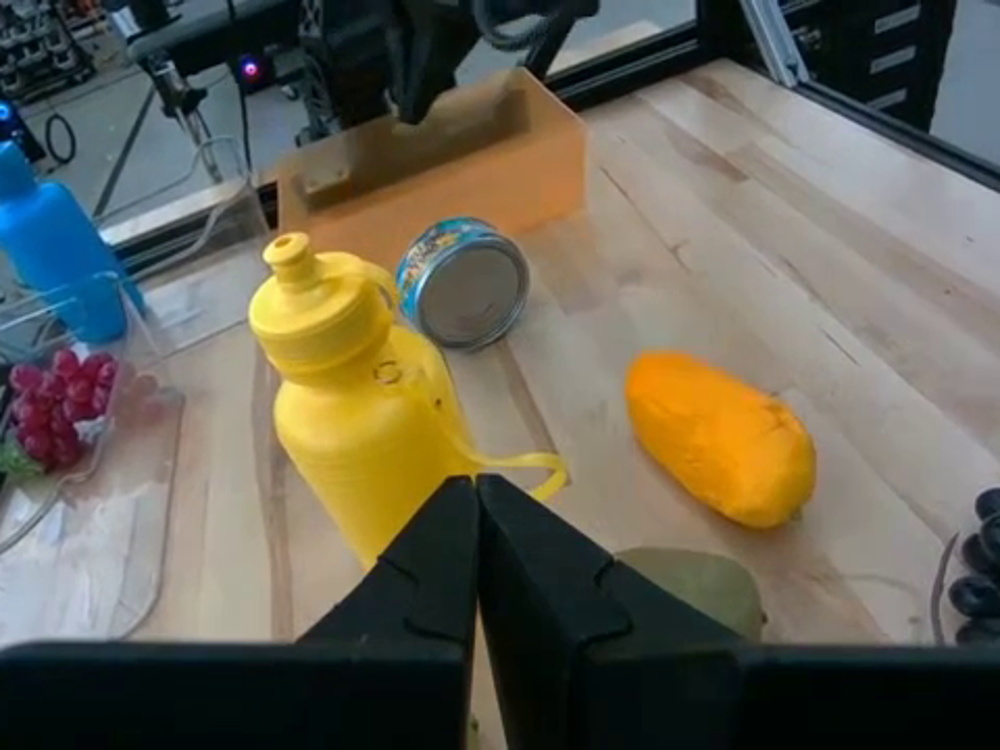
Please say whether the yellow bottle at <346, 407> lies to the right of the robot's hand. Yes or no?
No
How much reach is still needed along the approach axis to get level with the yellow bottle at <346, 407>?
About 13.1cm
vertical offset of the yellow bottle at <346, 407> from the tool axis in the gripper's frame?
3.7cm down
